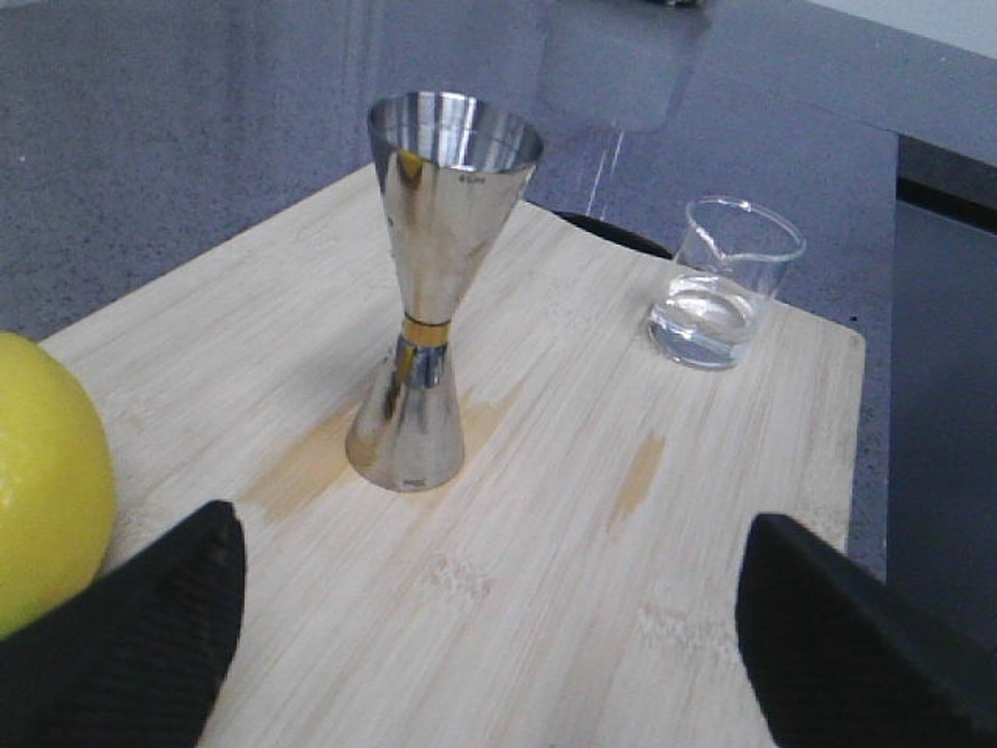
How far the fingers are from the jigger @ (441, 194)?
Approx. 3.8 in.
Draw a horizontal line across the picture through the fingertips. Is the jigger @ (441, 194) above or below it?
Above.
